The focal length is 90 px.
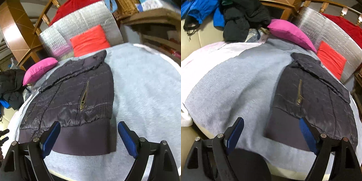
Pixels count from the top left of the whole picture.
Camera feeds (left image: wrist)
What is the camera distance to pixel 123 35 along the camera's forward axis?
0.845 meters

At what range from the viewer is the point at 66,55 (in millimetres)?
1108

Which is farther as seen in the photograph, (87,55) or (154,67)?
(87,55)

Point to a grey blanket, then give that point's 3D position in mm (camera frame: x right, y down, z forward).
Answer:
[149,90], at (172, -3, 208)

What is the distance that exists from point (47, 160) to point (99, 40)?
39.07 inches

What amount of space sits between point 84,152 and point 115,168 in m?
0.075

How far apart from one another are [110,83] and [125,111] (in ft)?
0.357

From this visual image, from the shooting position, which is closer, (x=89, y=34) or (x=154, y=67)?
(x=154, y=67)

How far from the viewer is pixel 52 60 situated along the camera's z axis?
2.286ft

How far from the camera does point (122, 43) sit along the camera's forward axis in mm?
890

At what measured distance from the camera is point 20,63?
93.3 centimetres

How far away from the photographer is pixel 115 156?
128mm

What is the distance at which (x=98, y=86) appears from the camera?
27.3 cm

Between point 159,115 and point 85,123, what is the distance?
18.2 centimetres

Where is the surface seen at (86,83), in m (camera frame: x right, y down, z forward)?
(-0.015, -0.027, 0.334)

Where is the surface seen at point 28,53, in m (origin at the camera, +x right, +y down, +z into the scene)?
(-0.810, -0.515, 0.845)

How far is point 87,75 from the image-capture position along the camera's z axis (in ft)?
1.272

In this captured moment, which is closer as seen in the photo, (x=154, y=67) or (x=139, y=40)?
(x=154, y=67)
